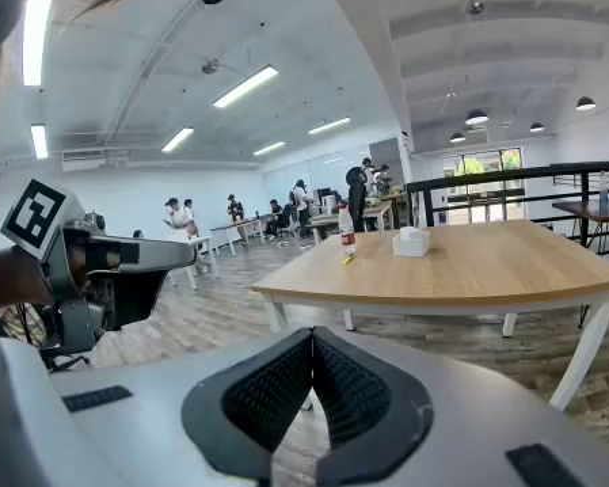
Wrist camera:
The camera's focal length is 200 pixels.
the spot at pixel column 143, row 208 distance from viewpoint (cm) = 421.7
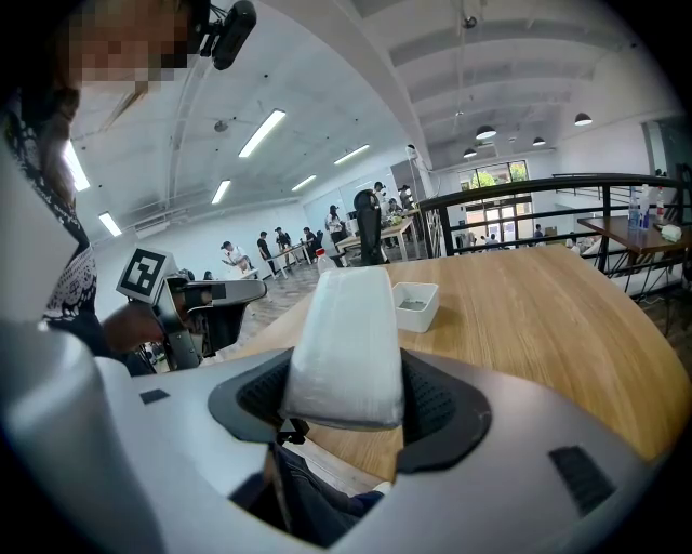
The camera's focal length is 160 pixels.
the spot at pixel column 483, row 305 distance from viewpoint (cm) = 34.9
